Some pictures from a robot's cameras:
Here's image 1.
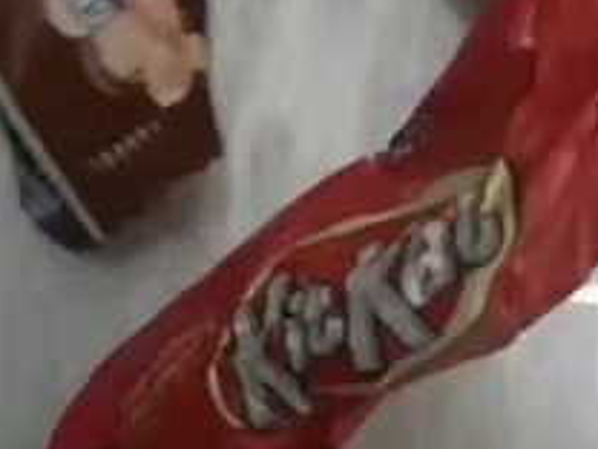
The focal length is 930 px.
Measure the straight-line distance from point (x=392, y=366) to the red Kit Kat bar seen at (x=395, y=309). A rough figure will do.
6 mm
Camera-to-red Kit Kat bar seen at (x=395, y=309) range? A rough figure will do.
91 mm
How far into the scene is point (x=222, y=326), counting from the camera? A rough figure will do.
96 mm
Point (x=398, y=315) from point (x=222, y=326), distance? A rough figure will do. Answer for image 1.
18 mm
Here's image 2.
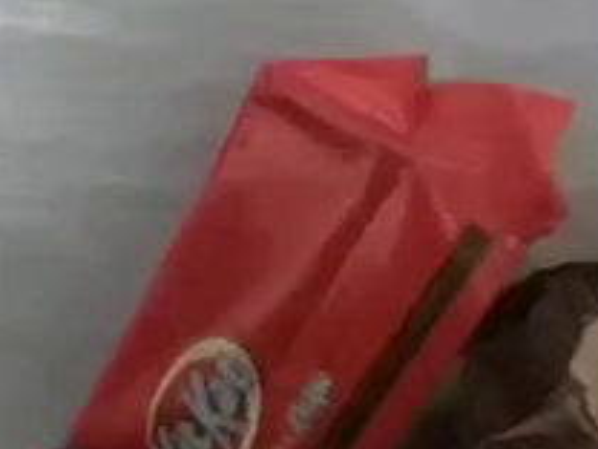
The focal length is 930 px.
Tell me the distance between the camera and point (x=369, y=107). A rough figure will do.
96 mm
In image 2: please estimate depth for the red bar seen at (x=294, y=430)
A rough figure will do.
98 mm
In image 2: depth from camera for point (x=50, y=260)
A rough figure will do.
109 mm
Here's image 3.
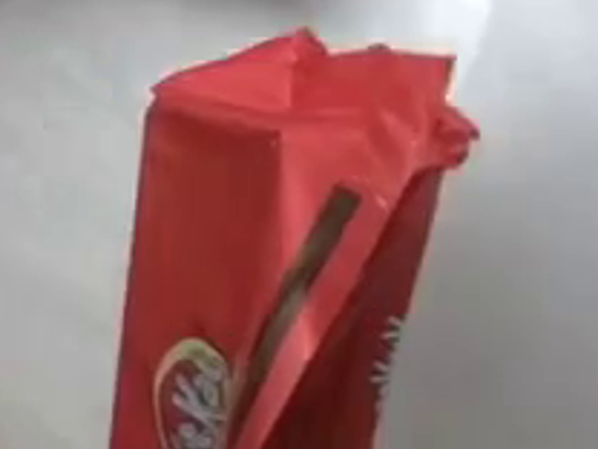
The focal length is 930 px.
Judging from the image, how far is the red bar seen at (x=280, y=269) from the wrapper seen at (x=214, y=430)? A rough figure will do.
20 mm
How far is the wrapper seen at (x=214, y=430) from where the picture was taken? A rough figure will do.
102 mm
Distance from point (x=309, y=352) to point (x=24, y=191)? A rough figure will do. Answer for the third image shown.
118 mm
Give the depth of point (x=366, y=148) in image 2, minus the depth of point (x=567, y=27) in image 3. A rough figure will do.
-76 mm
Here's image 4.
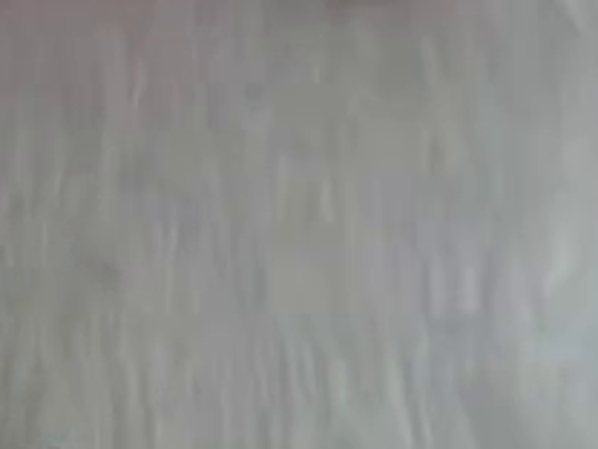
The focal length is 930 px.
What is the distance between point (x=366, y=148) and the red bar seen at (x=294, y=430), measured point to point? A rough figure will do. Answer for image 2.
30 mm
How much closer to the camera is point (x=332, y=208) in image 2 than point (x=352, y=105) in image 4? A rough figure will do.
113 mm
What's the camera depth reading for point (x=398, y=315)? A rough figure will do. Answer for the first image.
91 mm
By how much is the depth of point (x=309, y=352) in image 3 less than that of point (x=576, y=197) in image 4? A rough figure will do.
90 mm
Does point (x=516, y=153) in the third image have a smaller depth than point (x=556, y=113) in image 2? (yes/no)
no
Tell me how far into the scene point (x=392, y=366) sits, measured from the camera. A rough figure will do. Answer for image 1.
91 mm
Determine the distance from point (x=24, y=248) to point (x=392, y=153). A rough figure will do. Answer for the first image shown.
42 mm
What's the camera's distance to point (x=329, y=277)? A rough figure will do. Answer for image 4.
197 mm
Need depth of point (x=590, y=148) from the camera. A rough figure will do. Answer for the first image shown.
92 mm
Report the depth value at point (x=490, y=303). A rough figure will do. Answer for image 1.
90 mm
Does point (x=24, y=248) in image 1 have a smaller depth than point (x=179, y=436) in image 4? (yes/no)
yes
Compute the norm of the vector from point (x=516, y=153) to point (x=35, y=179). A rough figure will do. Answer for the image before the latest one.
96 mm
